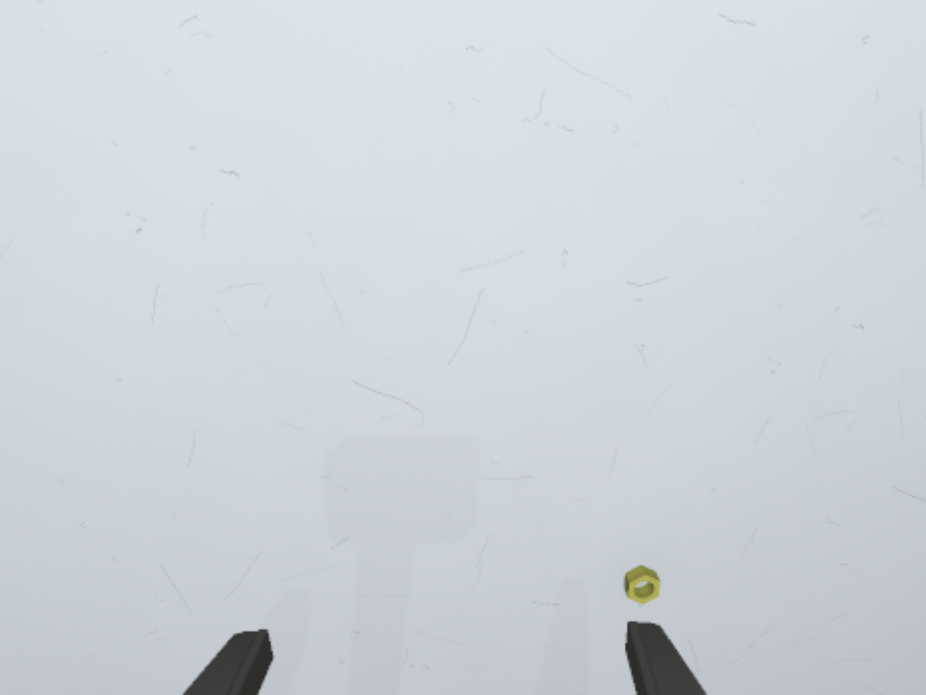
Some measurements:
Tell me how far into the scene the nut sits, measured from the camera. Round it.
18 centimetres
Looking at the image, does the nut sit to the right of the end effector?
yes
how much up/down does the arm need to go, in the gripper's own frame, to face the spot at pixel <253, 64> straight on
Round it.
up by 11 centimetres
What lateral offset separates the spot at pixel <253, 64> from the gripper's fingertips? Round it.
left by 4 centimetres
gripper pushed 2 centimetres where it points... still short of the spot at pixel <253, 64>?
yes
